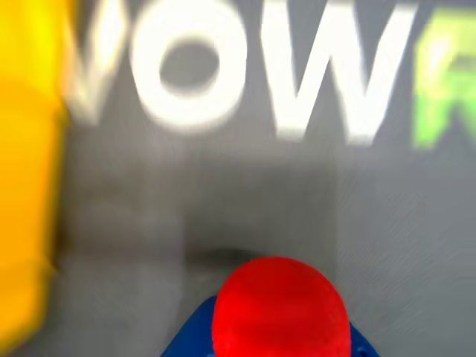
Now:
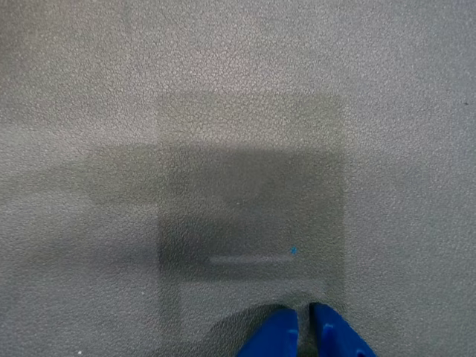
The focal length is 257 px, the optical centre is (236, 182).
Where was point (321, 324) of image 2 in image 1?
on the gripper
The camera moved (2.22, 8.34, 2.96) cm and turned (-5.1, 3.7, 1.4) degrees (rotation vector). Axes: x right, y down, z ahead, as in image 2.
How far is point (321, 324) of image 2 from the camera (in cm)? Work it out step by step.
Same point in image 1: it moves with the camera, so can't triangulate
Depth ≈ 8.6 cm
